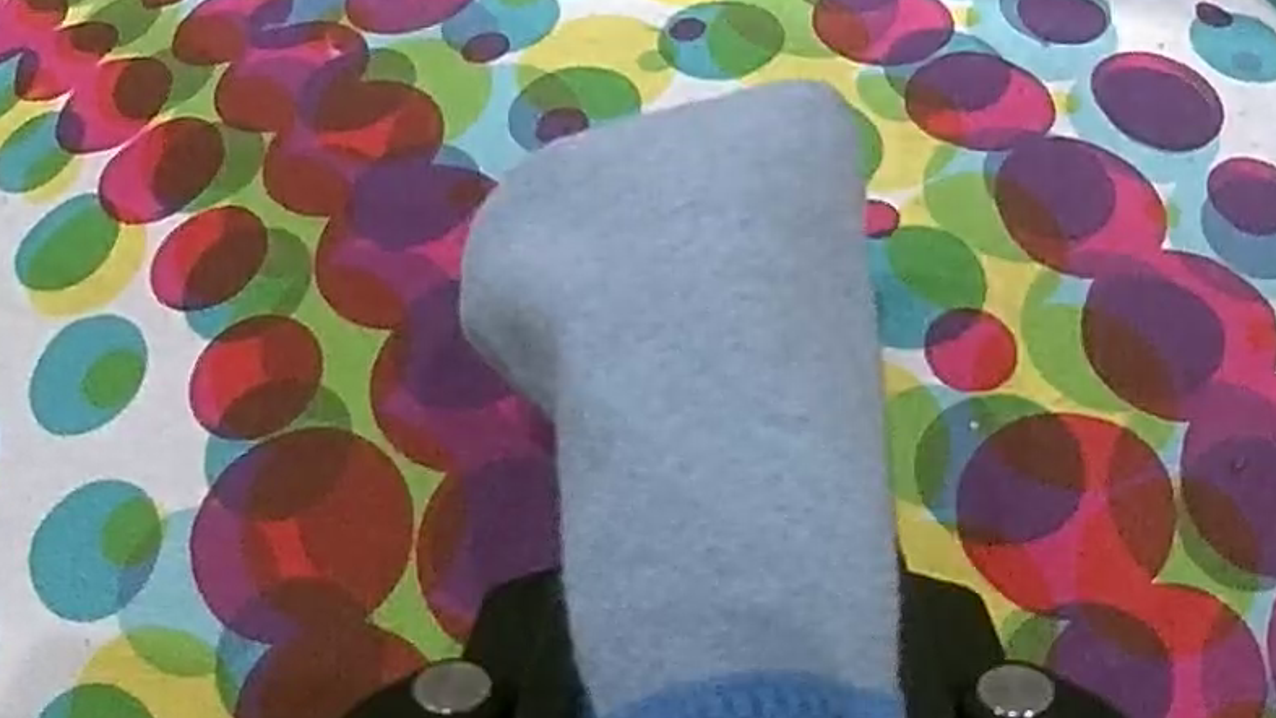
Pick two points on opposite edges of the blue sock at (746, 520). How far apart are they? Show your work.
Real size: about 2.9 cm
Edges: (560, 535), (894, 509)
Apparent size = sqrt((894 - 560)^2 + (535 - 509)^2) = 335 px
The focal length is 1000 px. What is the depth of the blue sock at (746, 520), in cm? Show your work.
Depth = focal length * real size / apparent size = 1000 * 2.9 / 335 = 8.7 cm
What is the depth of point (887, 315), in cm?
15.2
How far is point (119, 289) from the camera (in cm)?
15.7
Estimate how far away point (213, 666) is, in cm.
11.5
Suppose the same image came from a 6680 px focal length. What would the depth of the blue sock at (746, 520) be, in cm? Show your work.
Depth = focal length * real size / apparent size = 6680 * 2.9 / 335 = 57.8 cm
